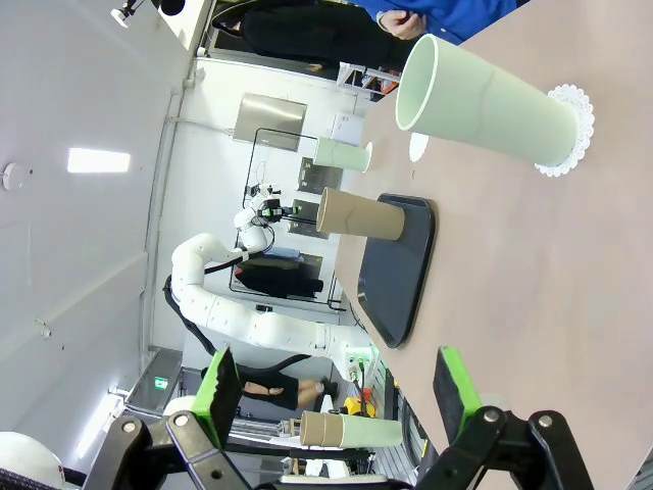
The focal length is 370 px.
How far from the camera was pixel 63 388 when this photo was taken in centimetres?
227.6

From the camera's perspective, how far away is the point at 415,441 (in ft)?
2.506

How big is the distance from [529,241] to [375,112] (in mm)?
849

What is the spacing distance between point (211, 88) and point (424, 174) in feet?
14.063

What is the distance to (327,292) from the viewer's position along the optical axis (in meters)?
4.442

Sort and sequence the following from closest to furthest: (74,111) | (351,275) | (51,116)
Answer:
(351,275) < (51,116) < (74,111)

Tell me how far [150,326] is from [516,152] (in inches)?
194.53

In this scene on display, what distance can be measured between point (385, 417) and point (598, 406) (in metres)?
0.795

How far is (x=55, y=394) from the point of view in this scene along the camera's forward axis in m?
2.133

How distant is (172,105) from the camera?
3.855 meters

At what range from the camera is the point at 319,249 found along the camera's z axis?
4.464 meters

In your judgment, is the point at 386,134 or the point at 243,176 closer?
the point at 386,134

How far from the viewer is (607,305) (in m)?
0.226

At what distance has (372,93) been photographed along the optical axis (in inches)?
160.16

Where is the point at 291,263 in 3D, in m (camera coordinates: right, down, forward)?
(-0.444, 0.120, 4.320)

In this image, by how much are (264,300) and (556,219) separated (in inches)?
168.75

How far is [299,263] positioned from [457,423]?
168.21 inches

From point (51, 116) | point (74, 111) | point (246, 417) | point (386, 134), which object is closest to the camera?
point (386, 134)

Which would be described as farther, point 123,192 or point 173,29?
point 173,29

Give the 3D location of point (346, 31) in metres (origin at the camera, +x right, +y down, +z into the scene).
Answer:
(0.110, -1.431, 2.087)

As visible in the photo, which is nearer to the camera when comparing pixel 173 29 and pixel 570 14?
pixel 570 14

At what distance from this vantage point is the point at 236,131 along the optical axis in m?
4.217

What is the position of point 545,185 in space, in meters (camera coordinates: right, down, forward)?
(0.214, -0.068, 0.320)
